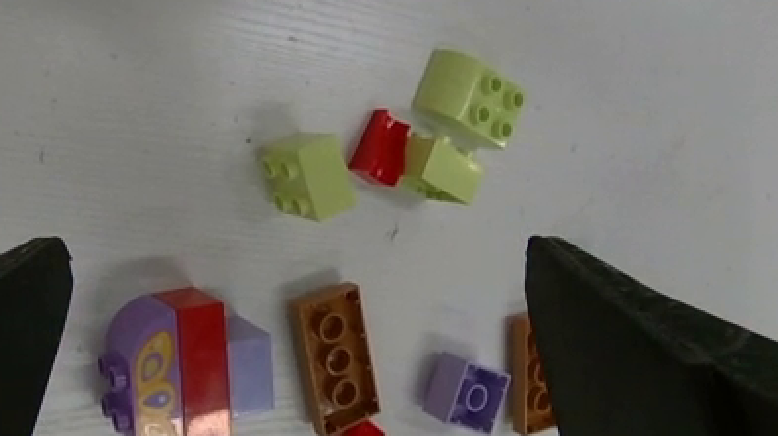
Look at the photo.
Query: With a barrier placed midway between the green brick located at (444, 173) and the green lego located at (305, 169), which side of it in the image, left or right, would the arm reach to grab the green lego located at (305, 169)?
Result: left
Query: If this photo were flipped horizontally, left to right, would the green lego located at (305, 169) be on the right or left side of the green brick located at (444, 173)?
Result: right
